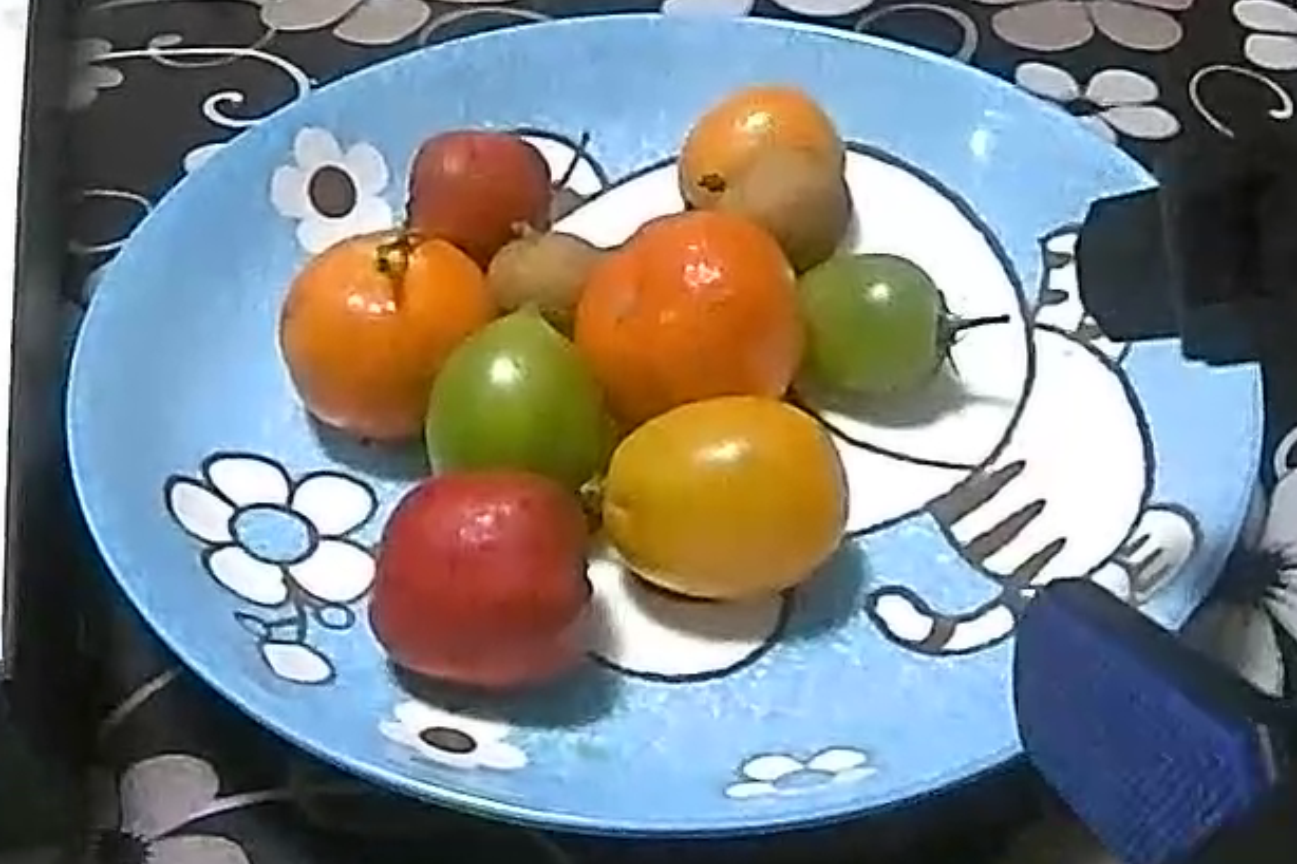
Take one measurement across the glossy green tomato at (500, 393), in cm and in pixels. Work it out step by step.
Real size ~ 2.8 cm
Edges: (436, 384), (607, 410)
Apparent size = sqrt((607 - 436)**2 + (410 - 384)**2) = 173 px
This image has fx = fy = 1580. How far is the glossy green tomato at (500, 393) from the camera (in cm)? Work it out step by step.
Depth = focal length * real size / apparent size = 1580 * 2.8 / 173 = 25.6 cm
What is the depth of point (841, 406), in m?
0.287
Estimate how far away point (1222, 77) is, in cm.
38.4
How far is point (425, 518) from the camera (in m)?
0.233
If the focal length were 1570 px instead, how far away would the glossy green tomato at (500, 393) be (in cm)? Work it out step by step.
Depth = focal length * real size / apparent size = 1570 * 2.8 / 173 = 25.4 cm
